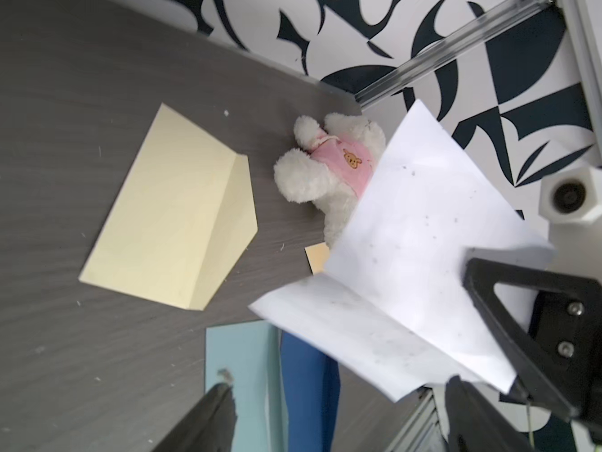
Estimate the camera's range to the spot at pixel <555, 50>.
51.8 centimetres

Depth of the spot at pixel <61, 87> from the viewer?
35.1 centimetres

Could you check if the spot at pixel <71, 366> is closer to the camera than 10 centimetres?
no

